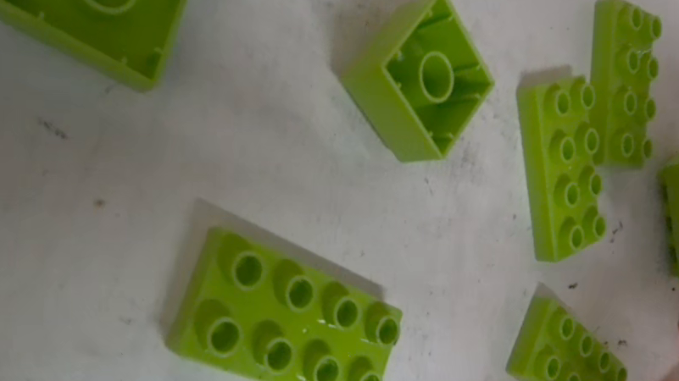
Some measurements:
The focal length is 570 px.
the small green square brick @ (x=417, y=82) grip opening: 4 centimetres
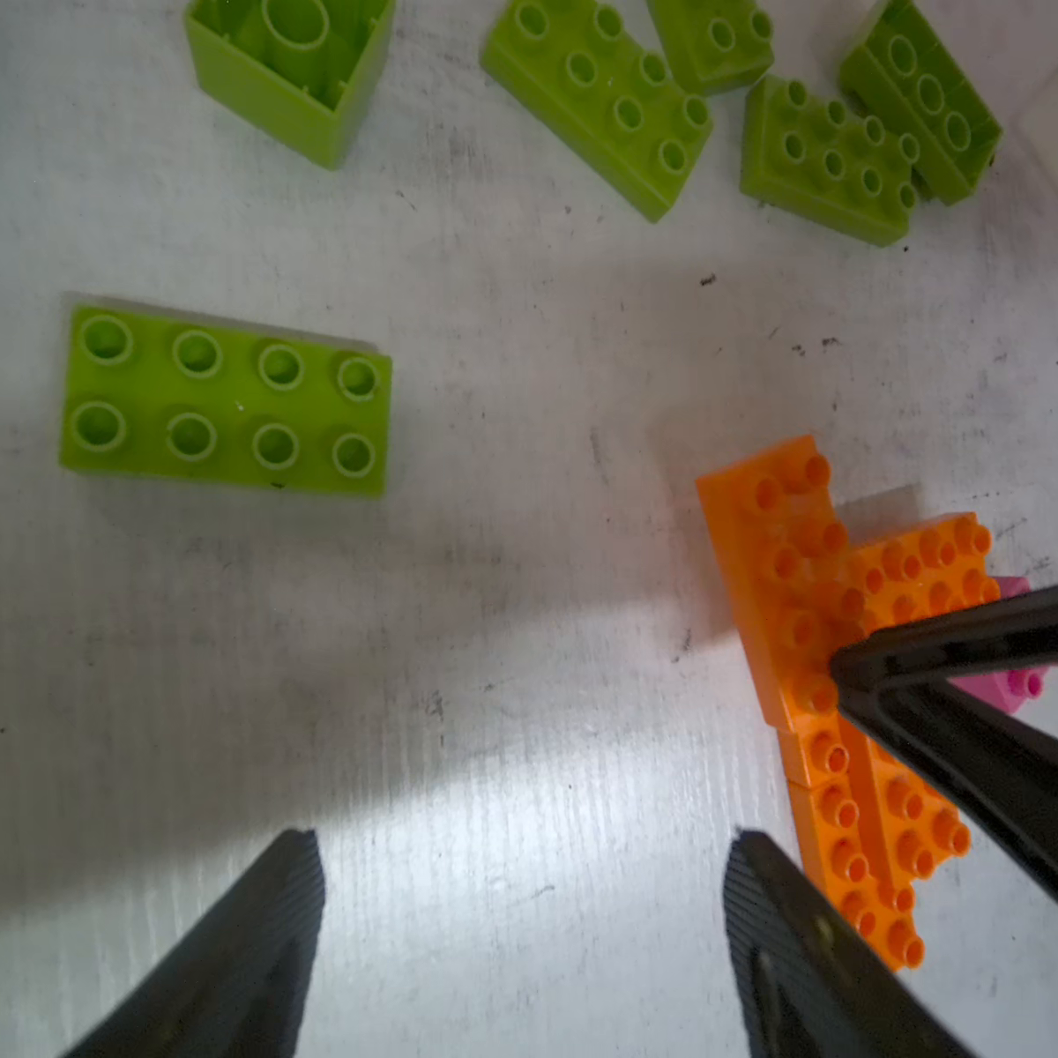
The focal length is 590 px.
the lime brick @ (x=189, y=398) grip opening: 3 centimetres
